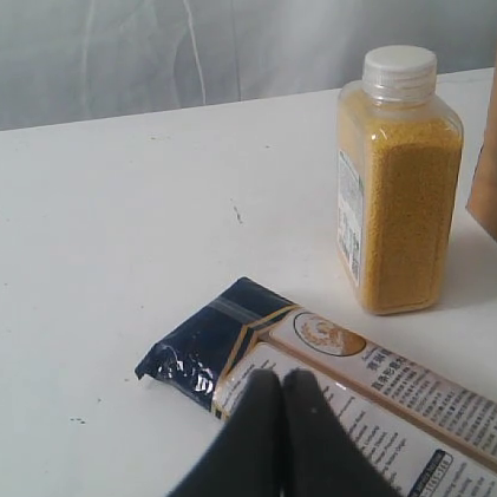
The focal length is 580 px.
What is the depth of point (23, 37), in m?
0.699
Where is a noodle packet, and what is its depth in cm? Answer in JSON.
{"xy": [430, 437], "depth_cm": 26.7}
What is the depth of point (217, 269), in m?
0.427
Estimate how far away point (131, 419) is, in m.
0.323
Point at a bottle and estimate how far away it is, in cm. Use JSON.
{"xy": [398, 178], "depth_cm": 31.0}
